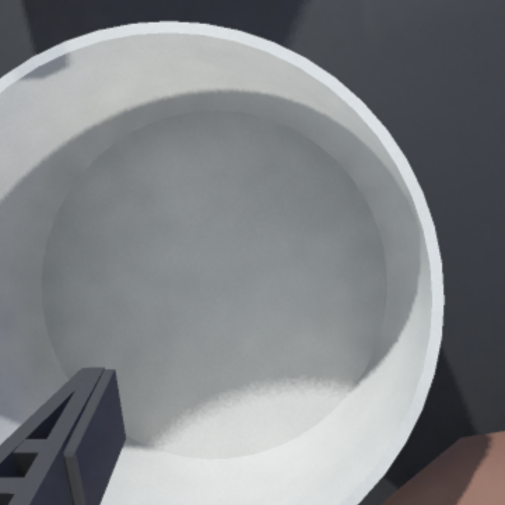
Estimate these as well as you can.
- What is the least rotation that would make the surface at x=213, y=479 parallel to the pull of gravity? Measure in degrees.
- 10°
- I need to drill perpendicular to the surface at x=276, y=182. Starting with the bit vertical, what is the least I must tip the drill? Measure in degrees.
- 0°
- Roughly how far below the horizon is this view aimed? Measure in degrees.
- 83°
